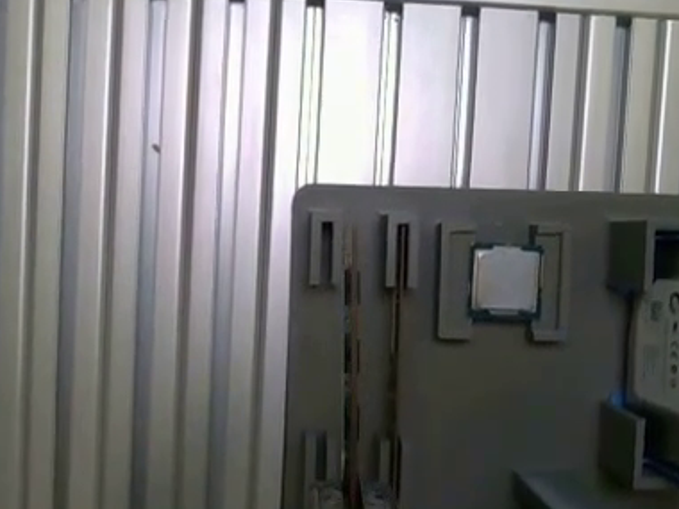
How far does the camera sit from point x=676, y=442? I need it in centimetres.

The depth is 31.5 cm.

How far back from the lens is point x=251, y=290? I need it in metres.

Close to 0.354 m.

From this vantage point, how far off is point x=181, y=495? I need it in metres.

Looks like 0.353 m.

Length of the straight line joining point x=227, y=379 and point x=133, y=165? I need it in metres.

Looks like 0.118 m.

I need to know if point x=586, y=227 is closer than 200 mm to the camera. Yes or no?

No.

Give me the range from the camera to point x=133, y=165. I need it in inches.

Estimated at 13.8 in.

